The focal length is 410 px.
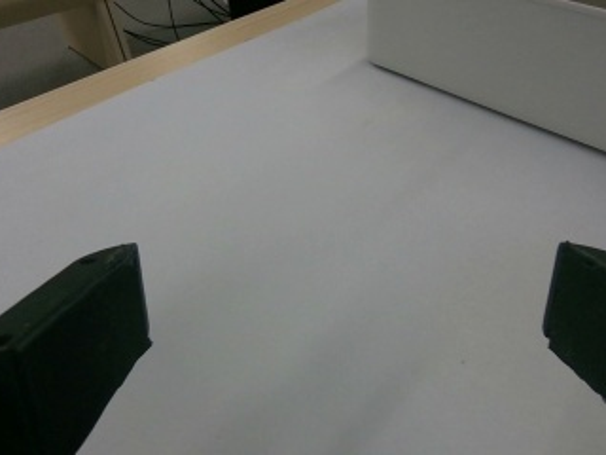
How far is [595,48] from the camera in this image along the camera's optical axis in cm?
27.0

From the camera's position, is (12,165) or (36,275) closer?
(36,275)

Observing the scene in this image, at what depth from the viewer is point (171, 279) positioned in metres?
0.243

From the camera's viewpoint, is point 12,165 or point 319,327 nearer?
point 319,327

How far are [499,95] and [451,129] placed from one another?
4.6cm

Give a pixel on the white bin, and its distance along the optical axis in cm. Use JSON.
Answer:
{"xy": [536, 76], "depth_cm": 30.5}

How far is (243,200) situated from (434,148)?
0.510 feet

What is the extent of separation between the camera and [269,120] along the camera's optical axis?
1.154ft

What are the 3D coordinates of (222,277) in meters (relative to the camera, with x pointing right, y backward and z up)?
(-0.047, -0.243, -0.030)

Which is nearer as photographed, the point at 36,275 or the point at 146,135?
the point at 36,275

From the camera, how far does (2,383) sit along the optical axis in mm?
56

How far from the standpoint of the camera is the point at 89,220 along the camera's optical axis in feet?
0.903

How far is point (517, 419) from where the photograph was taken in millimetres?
187

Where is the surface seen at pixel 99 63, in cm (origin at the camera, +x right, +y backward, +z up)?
(-87.8, -178.7, 70.8)

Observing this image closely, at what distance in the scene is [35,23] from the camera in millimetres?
2149

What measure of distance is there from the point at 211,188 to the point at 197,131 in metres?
0.072

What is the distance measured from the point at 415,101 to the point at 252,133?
150 mm

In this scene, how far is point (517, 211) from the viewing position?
276 millimetres
